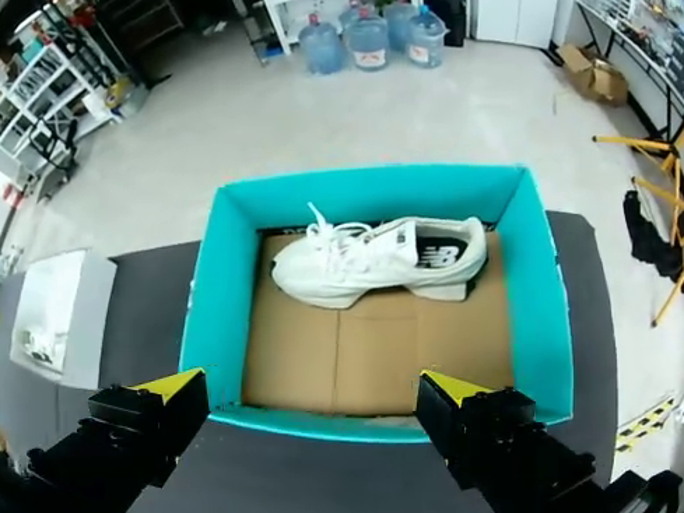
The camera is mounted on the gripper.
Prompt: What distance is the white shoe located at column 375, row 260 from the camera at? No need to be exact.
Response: Its depth is about 34 cm.

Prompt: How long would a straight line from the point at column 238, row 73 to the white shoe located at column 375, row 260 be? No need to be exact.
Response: roughly 266 cm

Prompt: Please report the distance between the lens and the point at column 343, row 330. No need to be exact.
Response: I'd estimate 41 cm.

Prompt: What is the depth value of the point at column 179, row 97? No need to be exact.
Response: The point at column 179, row 97 sits about 224 cm away.

